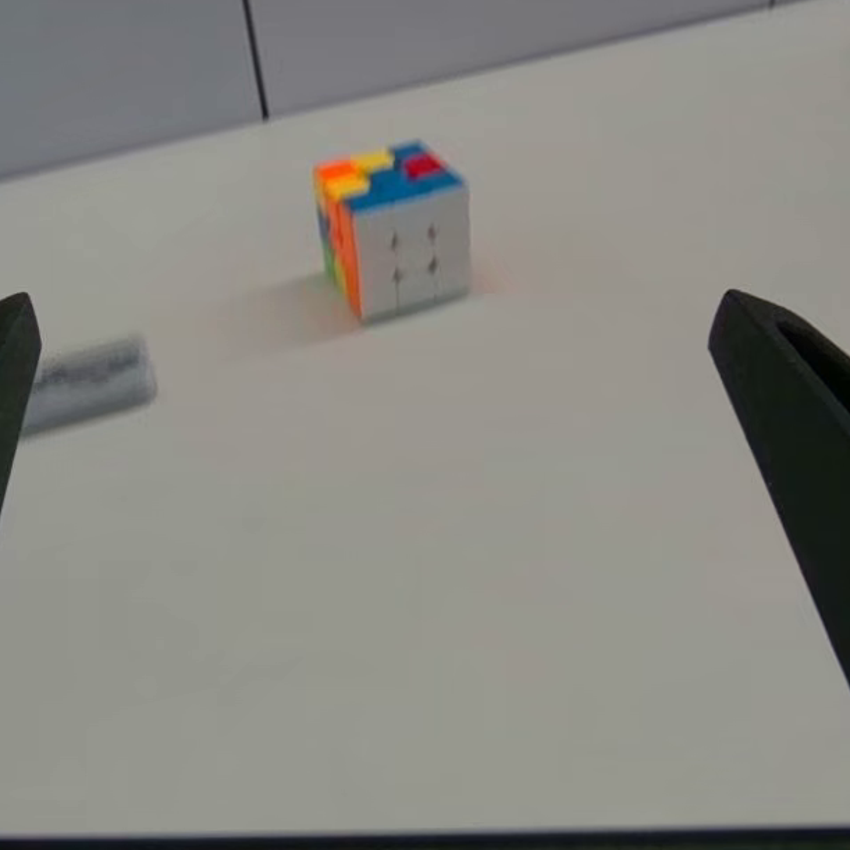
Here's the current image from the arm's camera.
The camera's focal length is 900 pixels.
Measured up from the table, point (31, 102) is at 5.0 centimeters.
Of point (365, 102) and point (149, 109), point (365, 102) is lower.
